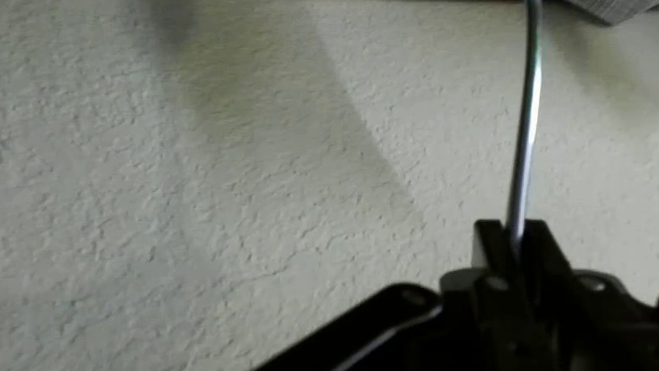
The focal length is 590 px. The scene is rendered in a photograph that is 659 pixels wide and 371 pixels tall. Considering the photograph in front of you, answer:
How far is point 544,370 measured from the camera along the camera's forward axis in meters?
0.09

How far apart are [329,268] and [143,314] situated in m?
0.08

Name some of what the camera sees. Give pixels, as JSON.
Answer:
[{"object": "handle", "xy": [530, 77]}]

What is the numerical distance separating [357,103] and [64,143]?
0.15 metres

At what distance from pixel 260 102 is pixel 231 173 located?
0.05 metres

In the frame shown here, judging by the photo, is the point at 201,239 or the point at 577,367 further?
the point at 201,239

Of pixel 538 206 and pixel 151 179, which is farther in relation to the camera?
pixel 538 206

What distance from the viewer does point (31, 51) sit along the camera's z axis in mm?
265

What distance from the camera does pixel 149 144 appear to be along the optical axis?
26.7 centimetres

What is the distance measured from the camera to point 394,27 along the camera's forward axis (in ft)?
1.22

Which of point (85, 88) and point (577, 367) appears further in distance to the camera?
point (85, 88)

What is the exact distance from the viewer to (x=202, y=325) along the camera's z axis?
0.24 m

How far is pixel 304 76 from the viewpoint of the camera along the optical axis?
0.32m

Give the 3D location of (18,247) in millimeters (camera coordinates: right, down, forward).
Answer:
(-110, 22, 228)

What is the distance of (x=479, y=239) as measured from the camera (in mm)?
155

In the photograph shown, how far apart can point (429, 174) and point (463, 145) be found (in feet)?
0.12

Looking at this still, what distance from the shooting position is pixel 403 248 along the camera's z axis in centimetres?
29.5

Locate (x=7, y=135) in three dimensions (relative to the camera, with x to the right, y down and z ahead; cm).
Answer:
(-12.2, -1.9, 24.5)
